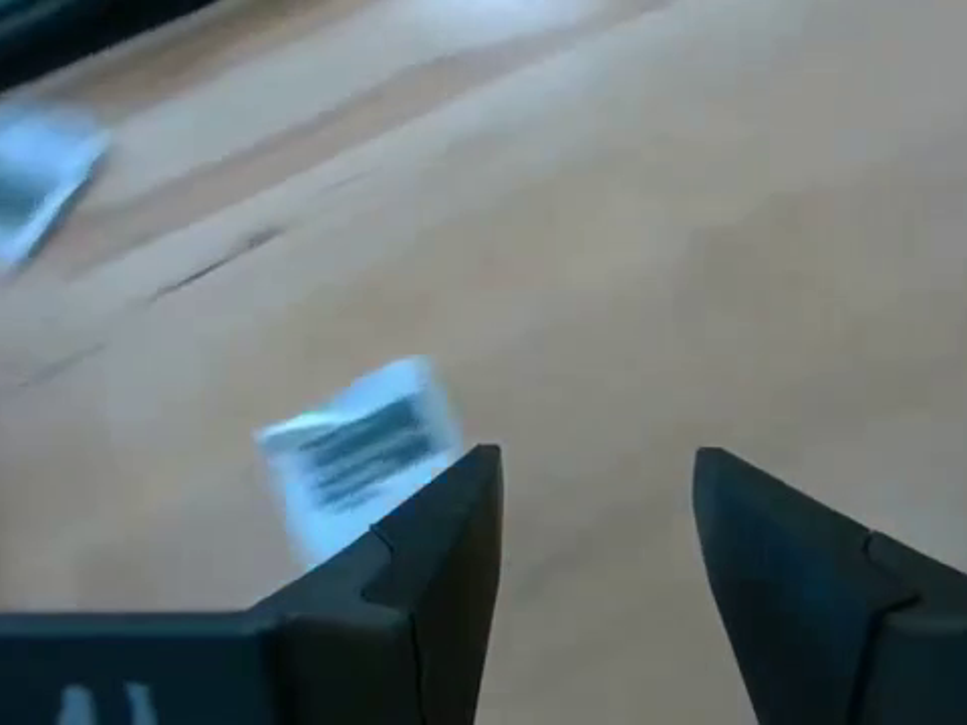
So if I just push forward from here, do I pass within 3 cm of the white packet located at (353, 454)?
No.
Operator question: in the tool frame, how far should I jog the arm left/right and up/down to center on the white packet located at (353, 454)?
Shift 2.6 in to the left and 1.1 in down.
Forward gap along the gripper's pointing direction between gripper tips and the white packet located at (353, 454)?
2.6 in more.
